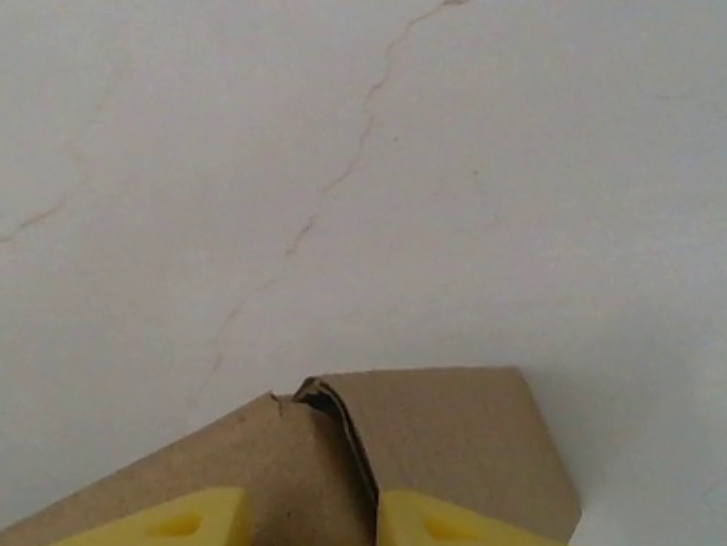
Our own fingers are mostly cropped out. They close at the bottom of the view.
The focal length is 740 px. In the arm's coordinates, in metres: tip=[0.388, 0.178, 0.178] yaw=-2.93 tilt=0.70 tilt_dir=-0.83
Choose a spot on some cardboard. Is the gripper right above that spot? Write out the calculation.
Cardboard: at (319, 445)
Where the gripper would land: (315, 526)
Error right in the image ≈ -0.001 m
Error up in the image ≈ 0.009 m
Image right, in the arm's axes = (cos(yaw), sin(yaw)) = (cos(-2.93), sin(-2.93)) = (-0.978, -0.210)
Image up, in the arm's axes = (-sin(yaw), cos(yaw)) = (0.210, -0.978)
Move = error right × image right + error up × image up = -0.001 × (-0.978, -0.210) + 0.009 × (0.210, -0.978) = (0.003, -0.009) m
Target = tip + move = (0.388, 0.178) + (0.003, -0.009) = (0.391, 0.169) m
Distance to move = √(0.003² + (-0.009)²) = 0.009 m
Lined up (within 0.02 m)? 0.009 < 0.02, so yes
